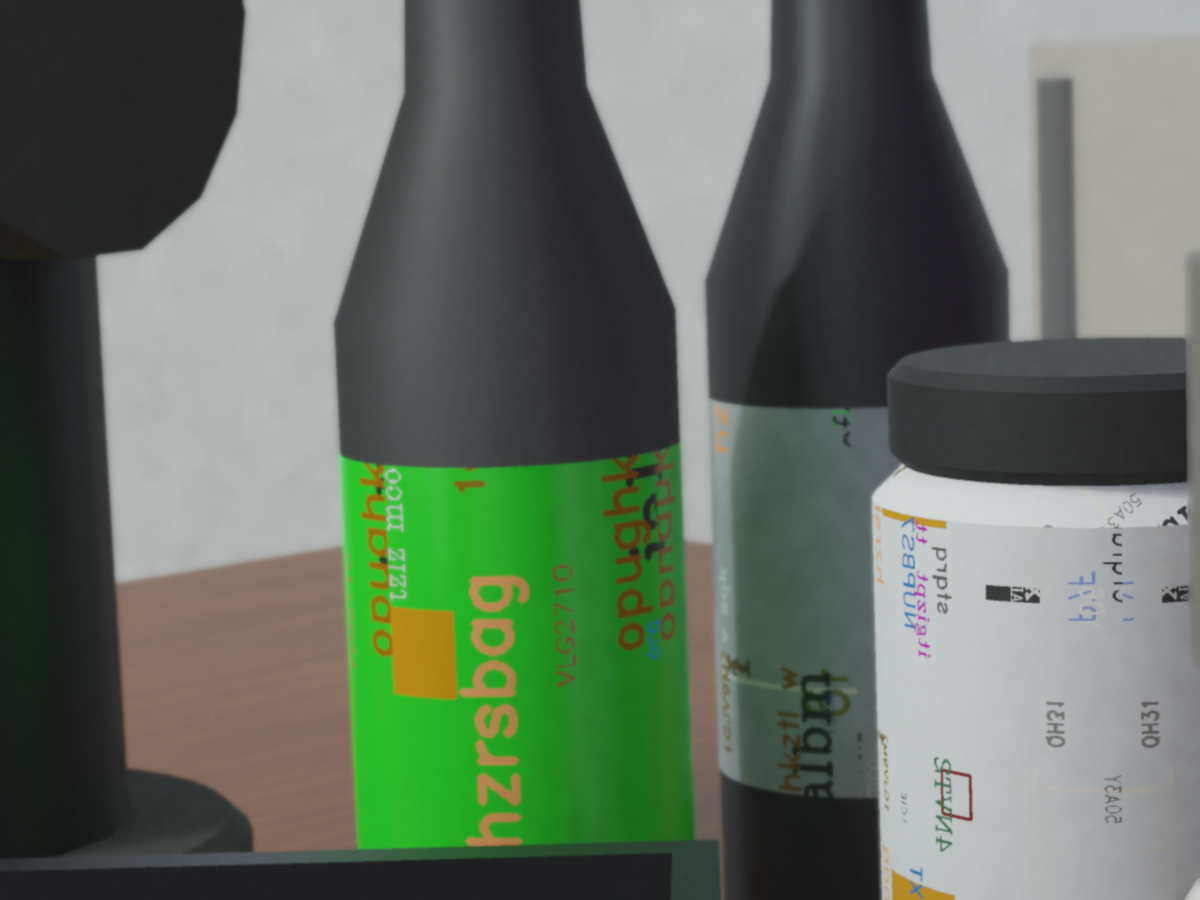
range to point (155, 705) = 85.9 cm
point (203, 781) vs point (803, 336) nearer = Point (803, 336)
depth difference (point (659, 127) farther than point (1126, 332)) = 49.1 cm
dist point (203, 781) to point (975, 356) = 38.4 cm
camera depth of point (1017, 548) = 39.6 cm
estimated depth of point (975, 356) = 42.7 cm
